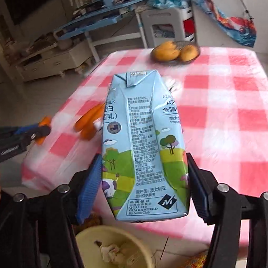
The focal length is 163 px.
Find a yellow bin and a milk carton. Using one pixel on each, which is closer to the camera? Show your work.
Yellow bin: at (114, 254), depth ≈ 39.0 cm
Milk carton: at (143, 146), depth ≈ 11.3 cm
Depths: 11.3 < 39.0
Answer: milk carton
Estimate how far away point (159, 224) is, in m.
0.160
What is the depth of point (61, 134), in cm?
31.7
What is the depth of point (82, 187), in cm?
7.7
